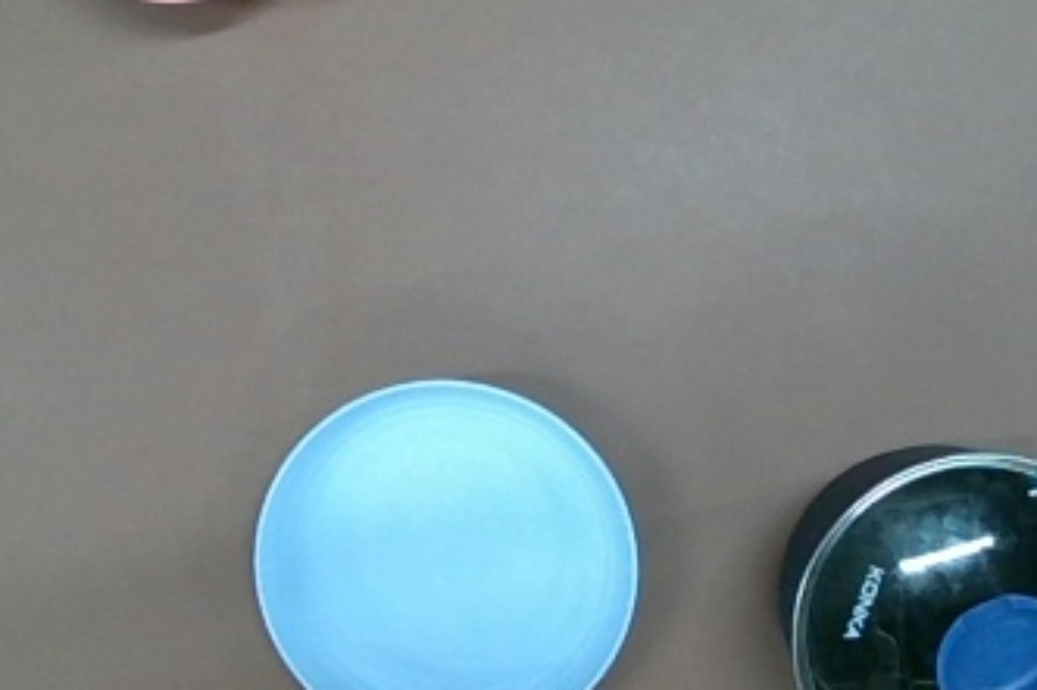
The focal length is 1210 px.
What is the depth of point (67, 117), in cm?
62.5
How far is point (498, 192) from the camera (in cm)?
62.5
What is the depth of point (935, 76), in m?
0.610
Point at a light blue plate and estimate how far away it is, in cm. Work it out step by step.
Location: (445, 541)
Edge pixels: (257, 565), (635, 565)
Apparent span = 635 - 257 = 378 px
Actual span ≈ 20.1 cm
Depth = focal length * actual span / apparent span = 1210 * 20.1 / 378 = 64.3 cm
